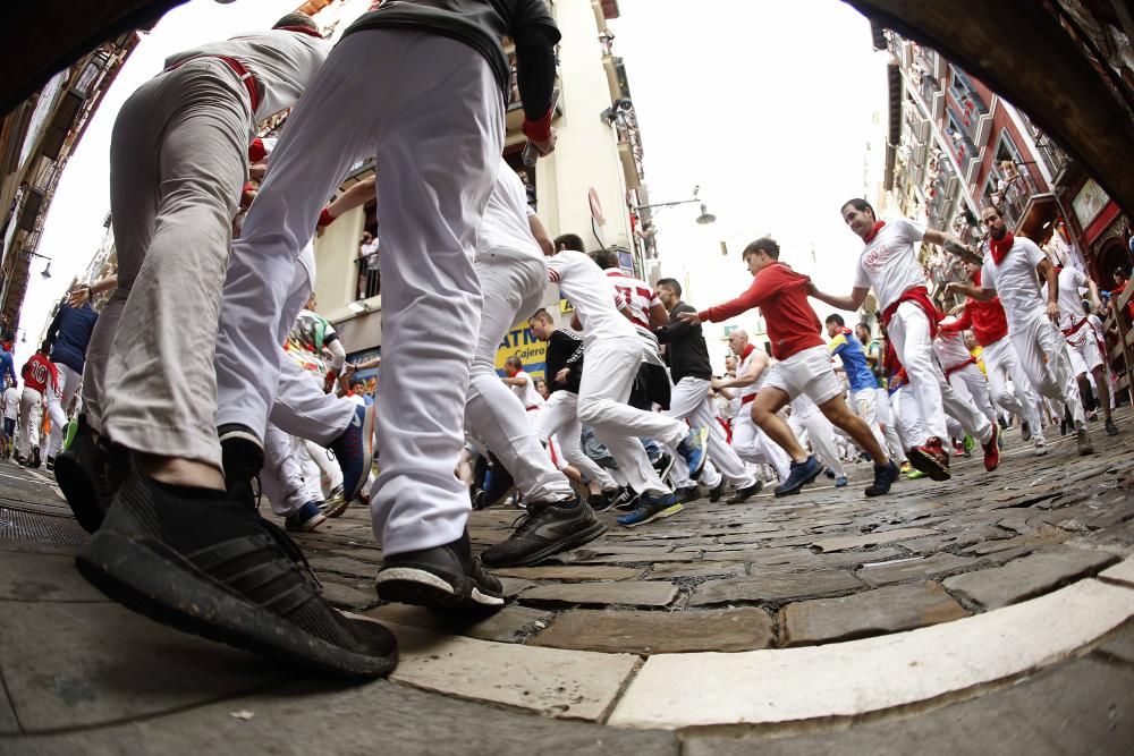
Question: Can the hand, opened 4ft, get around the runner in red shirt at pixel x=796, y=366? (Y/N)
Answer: Y

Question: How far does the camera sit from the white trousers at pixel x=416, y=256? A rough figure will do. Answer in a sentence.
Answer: Judging by eye, the white trousers at pixel x=416, y=256 are 4ft from the camera.

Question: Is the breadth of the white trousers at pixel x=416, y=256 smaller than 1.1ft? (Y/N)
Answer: N

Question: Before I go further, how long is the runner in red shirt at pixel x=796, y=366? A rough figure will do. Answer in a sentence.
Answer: Measured along its longest side, the runner in red shirt at pixel x=796, y=366 is about 5ft.

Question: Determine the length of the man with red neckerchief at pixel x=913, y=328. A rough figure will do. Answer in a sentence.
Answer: At full length, the man with red neckerchief at pixel x=913, y=328 measures close to 5ft.

